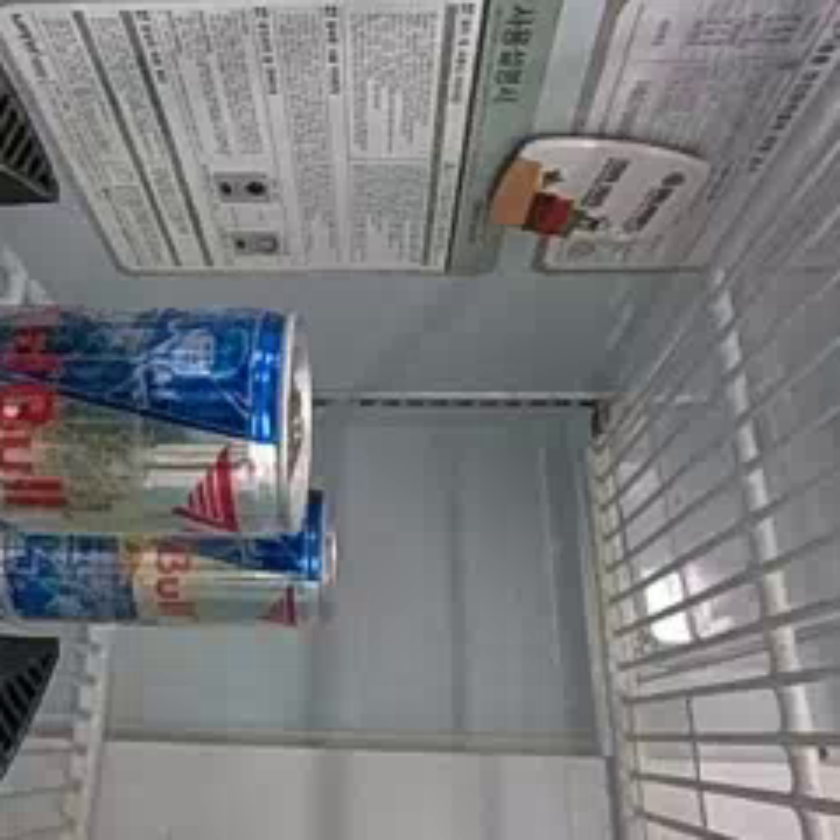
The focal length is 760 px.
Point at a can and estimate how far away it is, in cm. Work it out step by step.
Location: (5, 418)
Edge pixels: (3, 313), (3, 526)
Apparent span = 526 - 313 = 213 px
Real span ≈ 4.6 cm
Depth = focal length * real span / apparent span = 760 * 4.6 / 213 = 16.4 cm
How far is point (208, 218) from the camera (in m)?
0.299
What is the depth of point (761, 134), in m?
0.247
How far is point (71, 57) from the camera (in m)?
0.229
